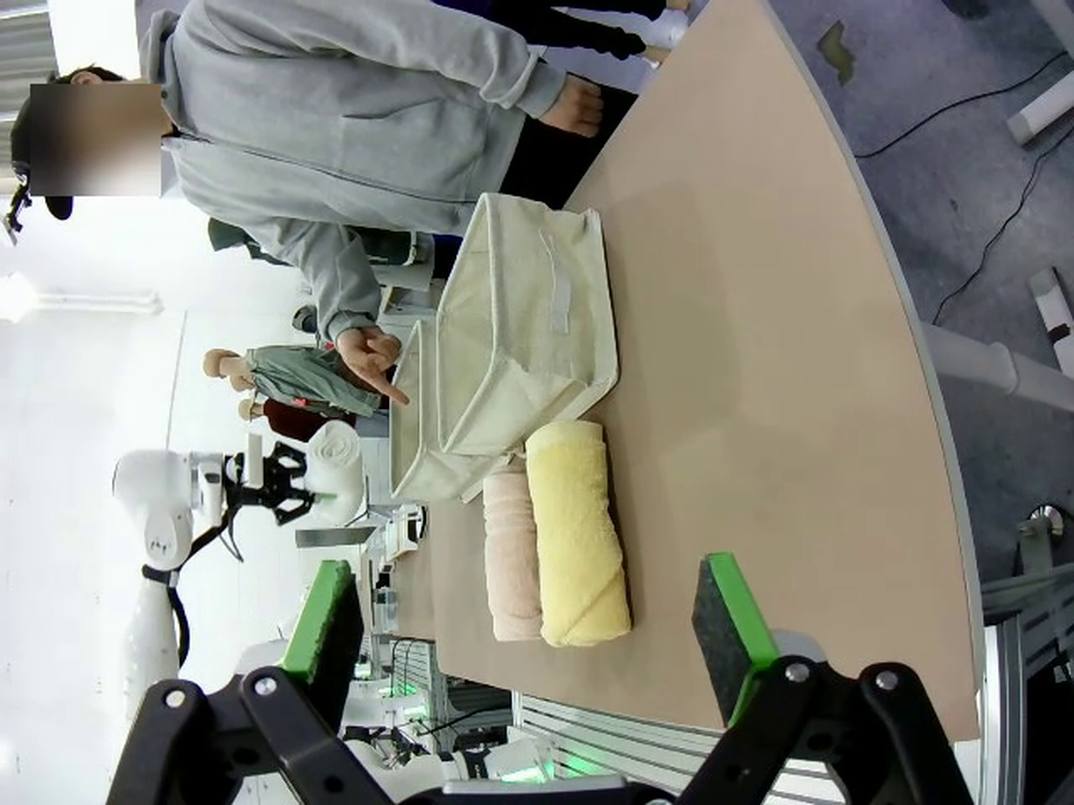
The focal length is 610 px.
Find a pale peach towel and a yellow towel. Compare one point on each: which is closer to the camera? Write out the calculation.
Pale peach towel: pixel (512, 582), depth ≈ 68.3 cm
Yellow towel: pixel (579, 554), depth ≈ 53.8 cm
Compare the depths: 53.8 < 68.3
Closer: yellow towel
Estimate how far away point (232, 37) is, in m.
0.569
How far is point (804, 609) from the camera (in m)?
0.349
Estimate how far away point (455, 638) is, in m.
1.108
